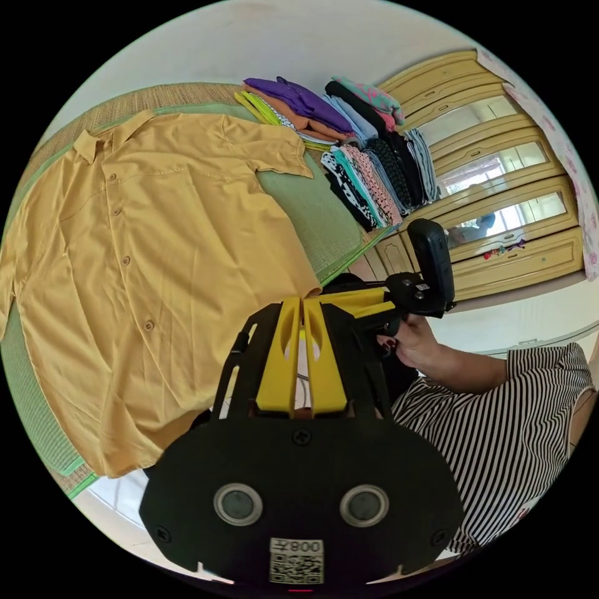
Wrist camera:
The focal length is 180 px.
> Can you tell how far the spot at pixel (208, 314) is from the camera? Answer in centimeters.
Maybe 25.9 centimetres.
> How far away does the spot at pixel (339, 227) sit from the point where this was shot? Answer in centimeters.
That's 49.8 centimetres.
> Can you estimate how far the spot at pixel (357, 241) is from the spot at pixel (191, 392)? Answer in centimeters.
They're about 58.4 centimetres apart.
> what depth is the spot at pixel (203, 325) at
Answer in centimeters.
Roughly 25.2 centimetres from the viewpoint.
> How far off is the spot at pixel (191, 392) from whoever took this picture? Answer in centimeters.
I'd estimate 22.0 centimetres.
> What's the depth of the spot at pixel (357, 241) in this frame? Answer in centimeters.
It's roughly 53.7 centimetres from the lens.
